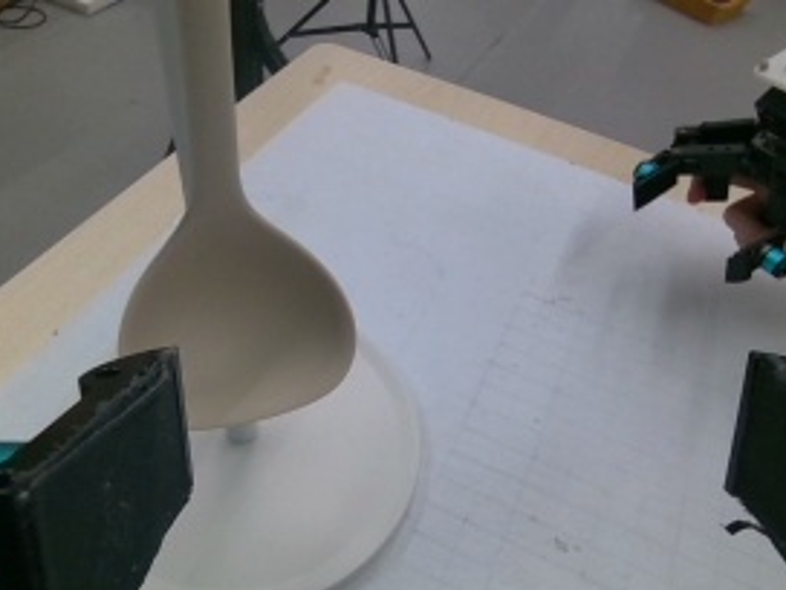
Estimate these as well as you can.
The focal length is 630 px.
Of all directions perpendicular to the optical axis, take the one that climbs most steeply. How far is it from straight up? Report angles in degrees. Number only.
46
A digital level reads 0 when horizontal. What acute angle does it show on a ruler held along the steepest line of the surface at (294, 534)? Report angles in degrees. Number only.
1
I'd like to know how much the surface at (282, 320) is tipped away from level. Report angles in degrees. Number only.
67
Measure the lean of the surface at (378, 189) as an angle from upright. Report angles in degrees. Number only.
90
